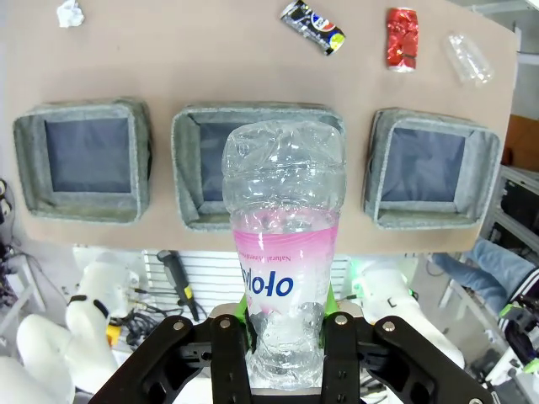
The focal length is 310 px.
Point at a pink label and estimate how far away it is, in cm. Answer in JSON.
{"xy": [285, 267], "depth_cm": 10.1}
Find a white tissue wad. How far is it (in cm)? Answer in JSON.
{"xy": [70, 14], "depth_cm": 39.6}
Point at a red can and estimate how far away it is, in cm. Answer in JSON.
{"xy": [401, 18], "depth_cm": 44.4}
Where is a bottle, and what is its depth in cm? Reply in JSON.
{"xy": [283, 166], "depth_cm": 9.9}
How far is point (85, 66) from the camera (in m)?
0.47
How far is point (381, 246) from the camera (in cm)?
68.3
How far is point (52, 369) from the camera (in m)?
0.44
